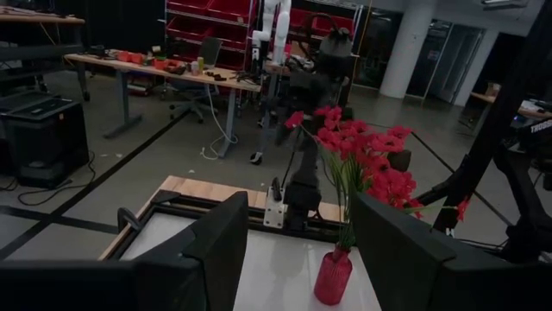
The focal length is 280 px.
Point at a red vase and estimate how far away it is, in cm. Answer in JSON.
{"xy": [336, 268], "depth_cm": 52.9}
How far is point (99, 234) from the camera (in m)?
1.742
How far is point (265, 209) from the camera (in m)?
0.784
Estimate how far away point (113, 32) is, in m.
3.642
